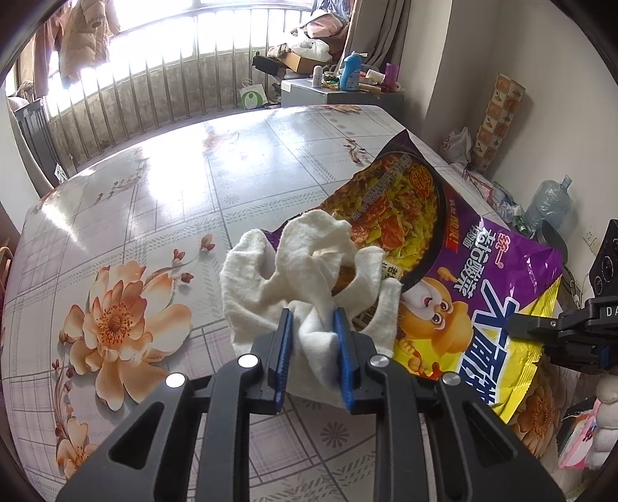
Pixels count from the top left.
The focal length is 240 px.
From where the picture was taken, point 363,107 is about 0.403 m away.
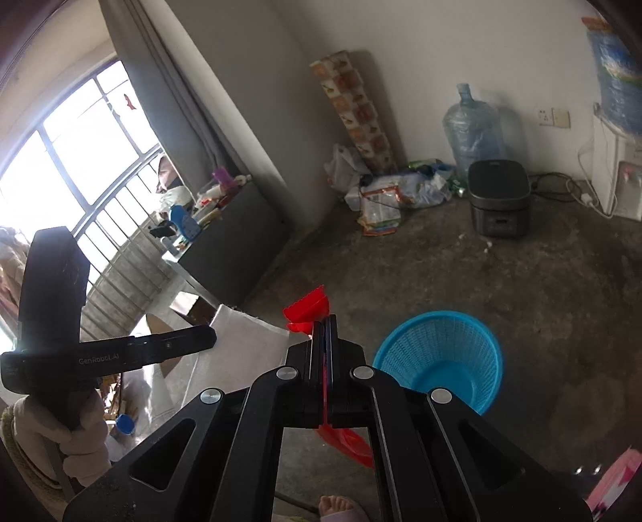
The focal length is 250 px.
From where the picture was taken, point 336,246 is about 1.134 m away.
